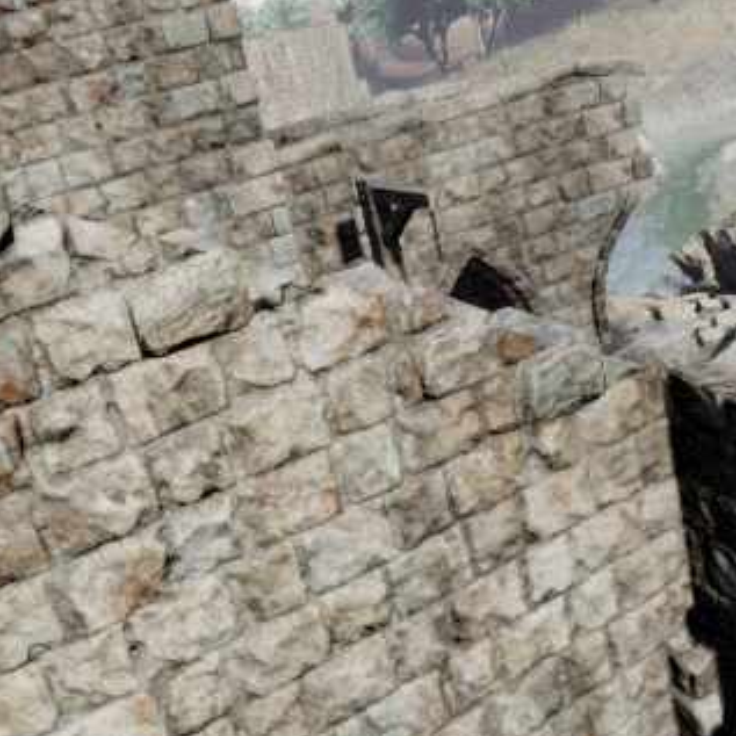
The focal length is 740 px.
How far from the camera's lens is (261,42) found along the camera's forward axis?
33.8 meters

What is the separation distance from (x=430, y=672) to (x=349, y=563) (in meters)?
1.15

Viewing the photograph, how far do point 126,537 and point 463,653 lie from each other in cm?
273

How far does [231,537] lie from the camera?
4660mm

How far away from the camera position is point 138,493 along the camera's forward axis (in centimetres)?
428

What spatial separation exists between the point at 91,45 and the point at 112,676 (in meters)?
6.44

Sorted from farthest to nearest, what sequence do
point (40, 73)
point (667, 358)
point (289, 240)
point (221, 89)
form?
point (289, 240) → point (221, 89) → point (40, 73) → point (667, 358)

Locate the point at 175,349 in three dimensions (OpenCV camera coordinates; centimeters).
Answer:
(-110, -11, 413)

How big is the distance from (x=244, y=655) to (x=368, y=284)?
8.07 ft

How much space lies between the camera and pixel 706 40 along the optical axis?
40063 mm

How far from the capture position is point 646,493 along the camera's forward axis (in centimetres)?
643

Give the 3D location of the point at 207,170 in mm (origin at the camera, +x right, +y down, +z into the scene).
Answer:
(-1930, -2378, 8542)

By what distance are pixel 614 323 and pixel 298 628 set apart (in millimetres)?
11765

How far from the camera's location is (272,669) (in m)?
5.05

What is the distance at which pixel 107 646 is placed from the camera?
4.42m

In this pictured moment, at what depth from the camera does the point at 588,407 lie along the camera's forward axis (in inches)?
232

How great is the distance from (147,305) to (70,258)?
491 mm

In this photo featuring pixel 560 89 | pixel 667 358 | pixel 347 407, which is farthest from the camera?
pixel 560 89

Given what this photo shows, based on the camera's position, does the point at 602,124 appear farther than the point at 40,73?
Yes

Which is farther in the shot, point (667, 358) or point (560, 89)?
point (560, 89)

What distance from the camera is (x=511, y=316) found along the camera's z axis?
6.13 metres

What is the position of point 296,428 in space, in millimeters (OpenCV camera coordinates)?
(-469, 354, 4701)

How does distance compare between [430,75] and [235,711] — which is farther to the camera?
[430,75]
